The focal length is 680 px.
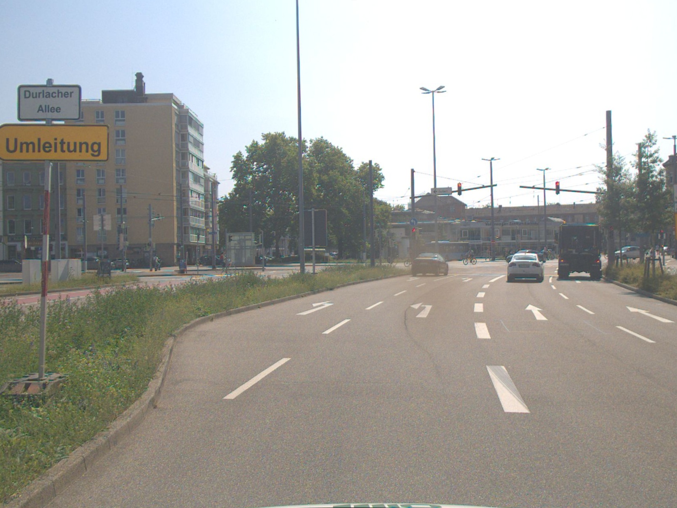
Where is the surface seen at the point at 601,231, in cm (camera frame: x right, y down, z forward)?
(1543, -124, 3972)

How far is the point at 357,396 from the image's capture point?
738 centimetres

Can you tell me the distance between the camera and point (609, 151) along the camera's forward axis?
156ft

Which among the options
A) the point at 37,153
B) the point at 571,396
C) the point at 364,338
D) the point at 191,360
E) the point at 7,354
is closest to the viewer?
the point at 37,153

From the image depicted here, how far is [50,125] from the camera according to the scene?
648 cm

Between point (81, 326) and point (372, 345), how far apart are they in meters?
4.71

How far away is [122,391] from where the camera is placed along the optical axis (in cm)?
634

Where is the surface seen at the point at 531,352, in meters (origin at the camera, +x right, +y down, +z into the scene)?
(3.05, 1.48, 10.77)

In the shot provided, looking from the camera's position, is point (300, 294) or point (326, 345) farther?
point (300, 294)

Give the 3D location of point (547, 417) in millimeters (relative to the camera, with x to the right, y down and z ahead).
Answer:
(1980, 1473, 6432)

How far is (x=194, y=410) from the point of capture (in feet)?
22.5

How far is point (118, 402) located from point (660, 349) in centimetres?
899

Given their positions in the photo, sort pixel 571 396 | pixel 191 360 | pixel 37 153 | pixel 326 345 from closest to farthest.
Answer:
pixel 37 153 < pixel 571 396 < pixel 191 360 < pixel 326 345

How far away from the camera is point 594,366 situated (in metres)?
9.34

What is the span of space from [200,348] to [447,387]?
4657mm

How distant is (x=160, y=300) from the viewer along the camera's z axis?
15.6 m

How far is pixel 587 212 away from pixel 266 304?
84.7ft

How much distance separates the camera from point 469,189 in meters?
49.3

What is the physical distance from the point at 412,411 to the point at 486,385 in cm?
160

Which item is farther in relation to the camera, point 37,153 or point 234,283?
point 234,283

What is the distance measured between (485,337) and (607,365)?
3339 millimetres

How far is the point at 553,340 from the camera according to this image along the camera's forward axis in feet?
39.9

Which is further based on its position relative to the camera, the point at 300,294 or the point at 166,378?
the point at 300,294
